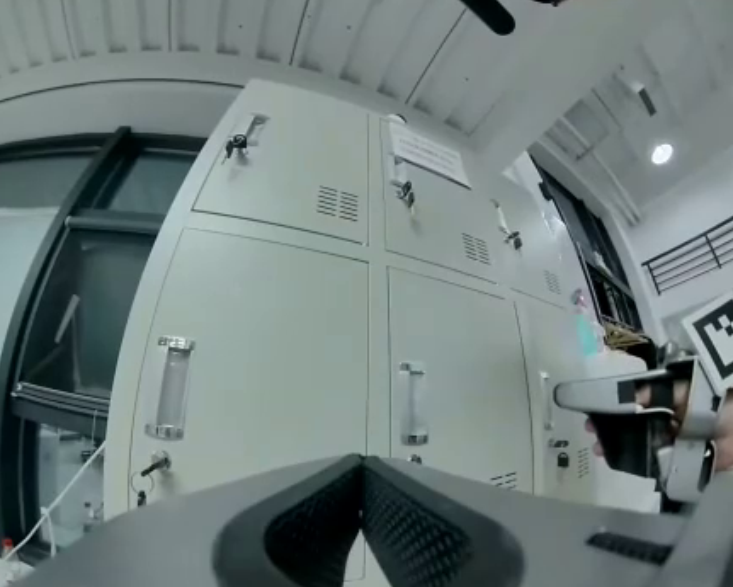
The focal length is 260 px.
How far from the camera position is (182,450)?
19.0cm

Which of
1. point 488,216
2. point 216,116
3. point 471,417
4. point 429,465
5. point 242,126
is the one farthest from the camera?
point 216,116

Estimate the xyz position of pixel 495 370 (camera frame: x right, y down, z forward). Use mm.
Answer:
(219, 123, 393)

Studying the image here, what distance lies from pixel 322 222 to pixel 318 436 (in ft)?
0.966

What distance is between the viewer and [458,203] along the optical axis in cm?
55.5

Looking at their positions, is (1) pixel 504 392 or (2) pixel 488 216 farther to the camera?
(2) pixel 488 216

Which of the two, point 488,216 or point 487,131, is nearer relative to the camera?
point 488,216

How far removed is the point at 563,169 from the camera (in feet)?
11.824

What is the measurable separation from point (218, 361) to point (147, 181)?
62.19 inches

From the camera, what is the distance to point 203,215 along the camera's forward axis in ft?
1.014

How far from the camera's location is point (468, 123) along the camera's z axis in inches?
61.50

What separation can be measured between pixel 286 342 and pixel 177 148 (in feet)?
5.591

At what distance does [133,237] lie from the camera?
3.054 ft

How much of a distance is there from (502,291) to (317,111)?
54.7 centimetres

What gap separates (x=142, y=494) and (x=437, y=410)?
36.4 cm

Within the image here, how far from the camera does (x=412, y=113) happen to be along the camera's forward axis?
1.473m

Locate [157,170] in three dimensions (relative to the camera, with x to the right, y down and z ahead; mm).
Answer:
(-1190, -757, 1193)

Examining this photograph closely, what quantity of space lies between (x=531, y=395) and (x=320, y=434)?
39.2 centimetres

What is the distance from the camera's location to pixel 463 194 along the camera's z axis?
58.2 centimetres

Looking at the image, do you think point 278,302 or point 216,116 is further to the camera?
point 216,116

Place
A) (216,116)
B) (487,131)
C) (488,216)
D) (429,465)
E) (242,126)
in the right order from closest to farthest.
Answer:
(429,465) → (242,126) → (488,216) → (216,116) → (487,131)

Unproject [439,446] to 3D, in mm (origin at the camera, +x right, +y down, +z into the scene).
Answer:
(100, 202, 298)

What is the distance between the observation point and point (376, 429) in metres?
0.277
